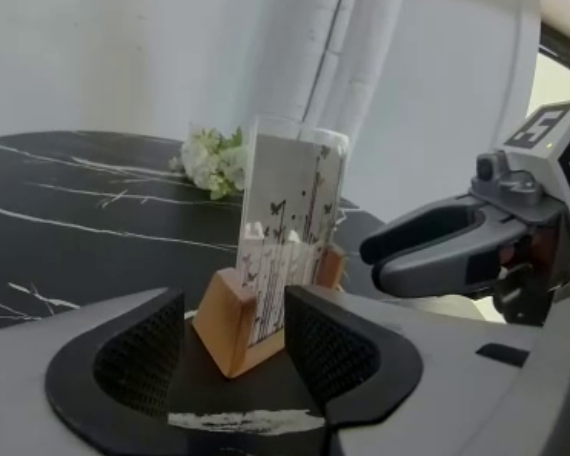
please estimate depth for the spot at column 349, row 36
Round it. 0.56 metres
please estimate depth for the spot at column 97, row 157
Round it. 0.27 metres
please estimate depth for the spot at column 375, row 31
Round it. 0.53 metres
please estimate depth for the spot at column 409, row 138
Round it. 0.79 metres
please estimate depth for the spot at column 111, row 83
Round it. 0.34 metres
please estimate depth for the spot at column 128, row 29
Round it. 0.30 metres
